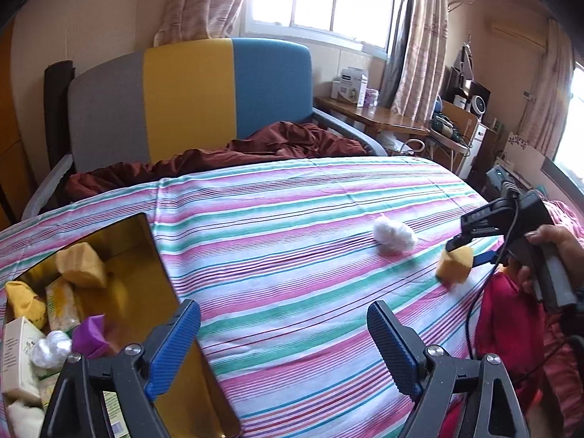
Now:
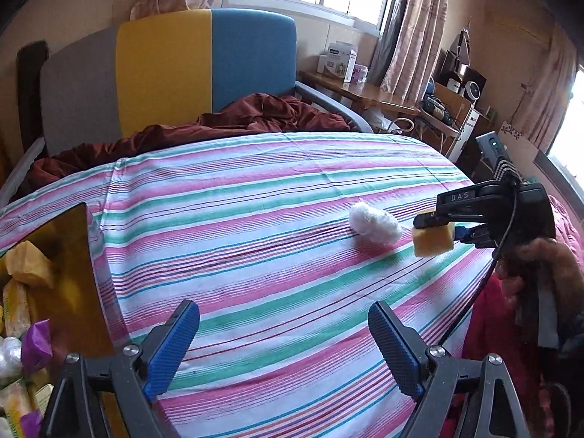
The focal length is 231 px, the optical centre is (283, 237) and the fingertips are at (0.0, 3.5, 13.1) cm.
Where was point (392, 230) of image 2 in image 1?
[408, 239]
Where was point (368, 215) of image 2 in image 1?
[389, 227]
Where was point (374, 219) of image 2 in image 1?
[394, 230]
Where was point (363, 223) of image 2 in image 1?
[385, 234]
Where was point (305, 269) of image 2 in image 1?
[340, 272]
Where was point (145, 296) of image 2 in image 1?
[205, 294]
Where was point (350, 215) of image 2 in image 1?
[374, 227]
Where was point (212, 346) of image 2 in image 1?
[269, 332]
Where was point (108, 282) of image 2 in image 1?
[168, 283]
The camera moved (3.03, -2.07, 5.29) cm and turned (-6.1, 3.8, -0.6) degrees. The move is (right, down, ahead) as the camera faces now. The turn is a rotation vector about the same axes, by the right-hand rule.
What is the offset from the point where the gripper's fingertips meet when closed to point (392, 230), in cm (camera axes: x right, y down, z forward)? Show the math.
In image 1: (408, 239)
Lens distortion: too large to triangulate
Estimated depth ~ 26.8 cm
Right of the camera ~ 13.9 cm
Down from the camera ~ -0.8 cm
From the fingertips = (right, down, depth) - fingertips = (13.9, -0.8, 26.8) - (0.0, 3.5, 13.1) = (13.9, -4.3, 13.7) cm
Is that point where the fingertips would close? no
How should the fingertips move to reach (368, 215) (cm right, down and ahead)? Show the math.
In image 1: (389, 227)
Lens distortion: small
Corrected for the turn = (389, 227) rotated by (6.1, -3.8, 0.6) degrees = (372, 204)
Shift in y = 204 - 215 = -11 px
Pixels from centre = 204 - 237 = -33 px
Depth = (focal length * move down - pixels from centre * move ahead) / shift = (231 * (-2.07) - (-33) * 5.29) / (-11) = (-478.17 - (-174.57)) / (-11) = -303.6 / (-11) = 27.6 cm
Right of the camera ~ 10.8 cm
Down from the camera ~ -2.7 cm
From the fingertips = (right, down, depth) - fingertips = (10.8, -2.7, 27.6) - (0.0, 3.5, 13.1) = (10.8, -6.2, 14.5) cm
Is that point where the fingertips would close? no
